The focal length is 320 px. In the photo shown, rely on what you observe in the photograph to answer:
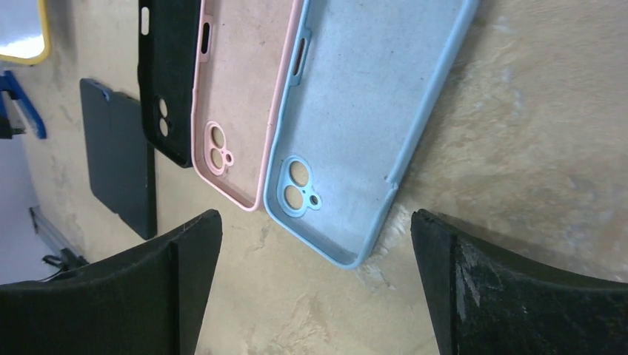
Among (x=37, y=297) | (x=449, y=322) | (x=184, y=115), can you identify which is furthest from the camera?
(x=184, y=115)

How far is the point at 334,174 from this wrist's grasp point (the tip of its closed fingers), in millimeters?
36

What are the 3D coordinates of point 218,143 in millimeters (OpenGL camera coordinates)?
(-73, 29, -232)

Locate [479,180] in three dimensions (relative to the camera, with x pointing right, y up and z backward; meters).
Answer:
(0.067, 0.001, -0.135)

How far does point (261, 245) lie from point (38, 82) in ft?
1.544

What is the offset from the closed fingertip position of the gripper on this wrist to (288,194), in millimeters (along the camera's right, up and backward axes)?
(-19, 8, -57)

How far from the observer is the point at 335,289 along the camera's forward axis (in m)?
0.203

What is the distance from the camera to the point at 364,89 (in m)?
0.154

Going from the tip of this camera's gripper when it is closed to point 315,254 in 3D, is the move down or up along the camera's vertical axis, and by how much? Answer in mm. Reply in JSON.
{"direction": "down", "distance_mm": 30}

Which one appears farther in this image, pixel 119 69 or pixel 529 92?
pixel 119 69

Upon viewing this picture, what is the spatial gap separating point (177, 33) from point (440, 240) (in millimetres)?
224

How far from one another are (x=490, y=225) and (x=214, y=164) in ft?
0.619

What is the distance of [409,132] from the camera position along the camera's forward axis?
141 millimetres

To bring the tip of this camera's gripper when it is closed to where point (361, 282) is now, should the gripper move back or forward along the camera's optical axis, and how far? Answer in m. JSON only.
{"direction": "forward", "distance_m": 0.038}

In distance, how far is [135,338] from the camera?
0.261 feet

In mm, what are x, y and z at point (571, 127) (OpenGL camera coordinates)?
(89, 20, -112)

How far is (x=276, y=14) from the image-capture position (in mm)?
175

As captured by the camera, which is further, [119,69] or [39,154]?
[39,154]

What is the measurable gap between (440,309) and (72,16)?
1.444 feet

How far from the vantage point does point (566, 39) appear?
10.8 cm

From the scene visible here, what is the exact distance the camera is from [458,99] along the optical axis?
0.435 ft

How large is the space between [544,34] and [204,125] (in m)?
0.205

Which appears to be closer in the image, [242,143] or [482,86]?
[482,86]

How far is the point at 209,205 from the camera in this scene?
268mm

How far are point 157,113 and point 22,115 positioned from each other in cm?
43.1

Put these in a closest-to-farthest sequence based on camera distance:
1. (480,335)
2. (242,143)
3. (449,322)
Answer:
(480,335) < (449,322) < (242,143)

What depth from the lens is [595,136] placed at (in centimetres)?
10.9
